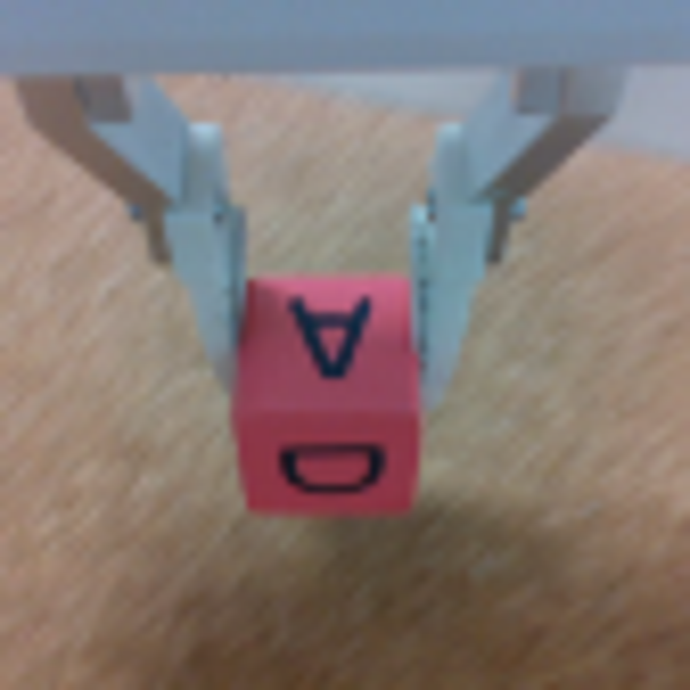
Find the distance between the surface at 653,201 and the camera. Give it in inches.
Measured from the camera, the surface at 653,201 is 12.2 inches away.
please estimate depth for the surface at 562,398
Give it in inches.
From the lens, the surface at 562,398 is about 9.9 inches away.
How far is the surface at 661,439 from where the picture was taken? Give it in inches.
The surface at 661,439 sits 9.4 inches from the camera.
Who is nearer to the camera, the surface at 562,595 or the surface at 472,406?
Measured from the camera, the closer of the surface at 562,595 and the surface at 472,406 is the surface at 562,595.
